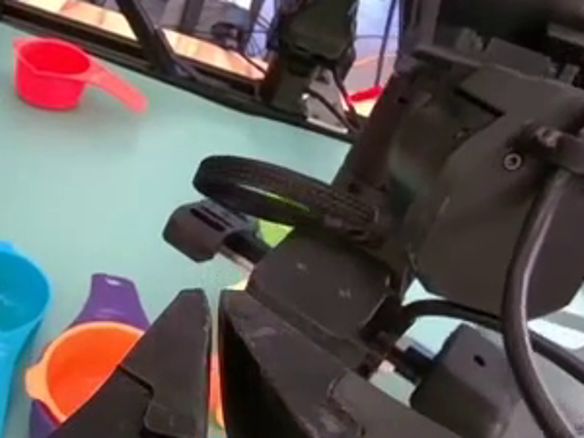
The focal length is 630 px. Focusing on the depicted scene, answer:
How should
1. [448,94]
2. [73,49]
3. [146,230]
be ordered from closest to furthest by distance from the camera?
[448,94], [146,230], [73,49]

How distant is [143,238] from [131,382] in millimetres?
459

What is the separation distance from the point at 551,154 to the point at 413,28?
88 mm

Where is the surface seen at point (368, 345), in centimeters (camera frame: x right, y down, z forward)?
(3.1, 5.3, 27.8)

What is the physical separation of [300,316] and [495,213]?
0.08 m

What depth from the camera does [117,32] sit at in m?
0.78

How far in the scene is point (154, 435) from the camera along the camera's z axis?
0.193 feet

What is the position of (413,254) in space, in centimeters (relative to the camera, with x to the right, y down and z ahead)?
(3.8, 1.2, 22.0)

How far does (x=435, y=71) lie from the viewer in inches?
9.98

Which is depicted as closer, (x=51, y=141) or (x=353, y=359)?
(x=353, y=359)

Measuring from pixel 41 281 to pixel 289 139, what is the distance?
421 mm

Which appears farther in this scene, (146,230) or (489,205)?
(146,230)

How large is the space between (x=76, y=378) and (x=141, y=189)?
0.828 ft

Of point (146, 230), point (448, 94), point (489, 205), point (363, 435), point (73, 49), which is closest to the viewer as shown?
point (363, 435)

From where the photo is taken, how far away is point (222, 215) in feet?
1.12

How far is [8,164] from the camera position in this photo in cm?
52.1

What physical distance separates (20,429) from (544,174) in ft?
0.98

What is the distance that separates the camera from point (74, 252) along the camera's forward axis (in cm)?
47.1

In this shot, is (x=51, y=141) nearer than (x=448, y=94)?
No

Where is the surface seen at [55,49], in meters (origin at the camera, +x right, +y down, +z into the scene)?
(-0.264, -0.191, 0.669)

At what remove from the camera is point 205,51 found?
0.83m

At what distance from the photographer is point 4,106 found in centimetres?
58.9

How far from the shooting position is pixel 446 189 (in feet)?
0.70
